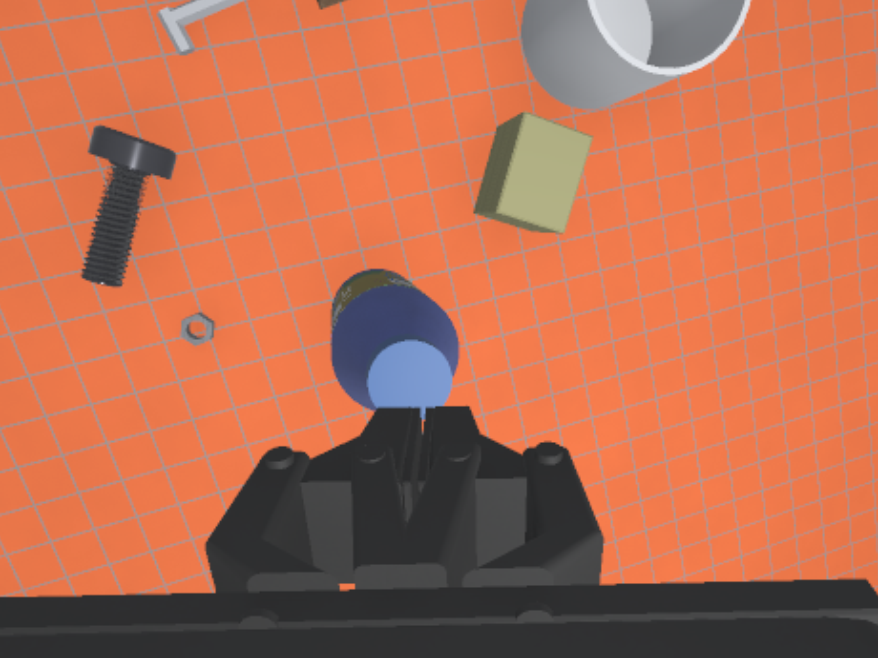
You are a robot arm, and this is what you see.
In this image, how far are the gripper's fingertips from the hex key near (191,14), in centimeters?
About 31.2 centimeters.

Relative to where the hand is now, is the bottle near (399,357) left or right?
Left.

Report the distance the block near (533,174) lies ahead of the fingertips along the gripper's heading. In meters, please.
About 0.233 meters.

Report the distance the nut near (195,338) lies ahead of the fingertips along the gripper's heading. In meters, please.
About 0.227 meters.

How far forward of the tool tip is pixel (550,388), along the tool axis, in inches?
About 10.5 inches.

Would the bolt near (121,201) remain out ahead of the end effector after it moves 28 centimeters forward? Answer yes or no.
No.

